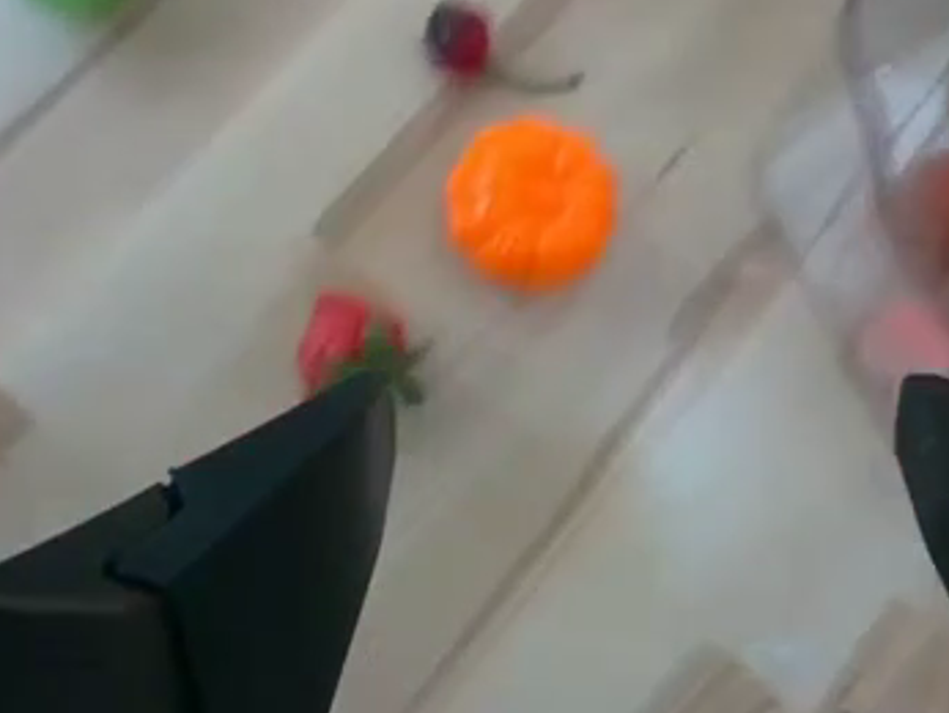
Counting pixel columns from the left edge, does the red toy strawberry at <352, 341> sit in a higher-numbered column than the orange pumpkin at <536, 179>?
no
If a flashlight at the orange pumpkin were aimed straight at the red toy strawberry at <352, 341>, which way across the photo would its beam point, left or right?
left
